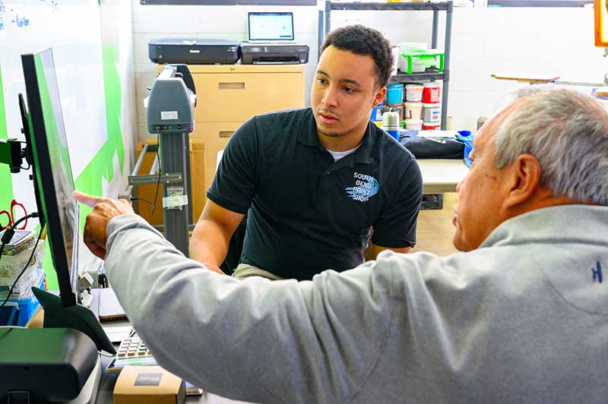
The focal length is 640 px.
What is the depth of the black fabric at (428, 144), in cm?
293.2
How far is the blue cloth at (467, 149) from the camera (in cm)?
299.0
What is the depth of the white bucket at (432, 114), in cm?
484.0
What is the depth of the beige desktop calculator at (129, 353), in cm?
115.4
